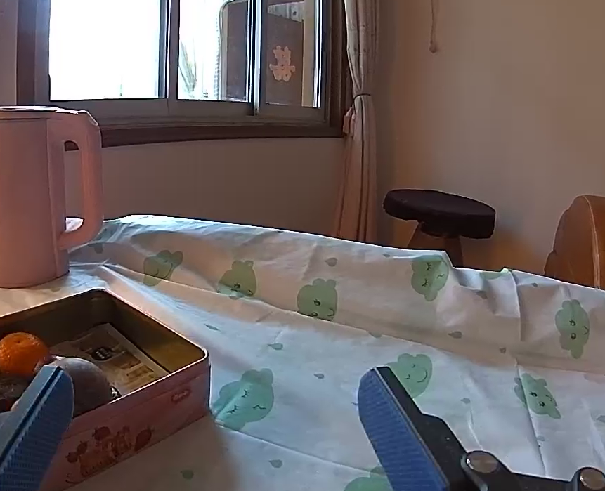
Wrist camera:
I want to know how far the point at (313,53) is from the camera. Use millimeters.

2239 mm.

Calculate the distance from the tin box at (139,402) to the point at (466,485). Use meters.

0.20 m.

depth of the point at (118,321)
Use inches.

14 in.

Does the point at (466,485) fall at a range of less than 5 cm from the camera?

No.

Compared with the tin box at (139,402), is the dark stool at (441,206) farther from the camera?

Yes.

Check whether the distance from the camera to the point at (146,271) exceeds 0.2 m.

Yes.

